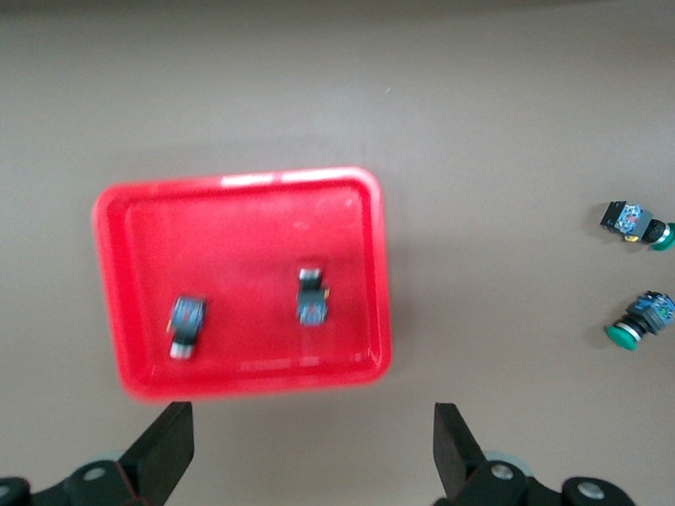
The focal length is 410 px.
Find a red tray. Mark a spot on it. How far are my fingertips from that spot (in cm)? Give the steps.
Where the fingertips would meet: pixel (315, 412), depth ~ 16.4 cm
Red tray: pixel (253, 244), depth ~ 50.5 cm
Forward = object depth - fingertip depth = 50.5 - 16.4 = 34.1 cm
Right of the fingertips ~ -9.7 cm
Down from the fingertips ~ -7.9 cm
Straight-line distance = sqrt(forward**2 + right**2 + down**2) = sqrt(34.1**2 + (-9.7)**2 + (-7.9)**2) = 36.3 cm
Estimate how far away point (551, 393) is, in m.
0.548
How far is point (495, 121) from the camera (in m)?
0.495
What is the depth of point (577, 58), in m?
0.487
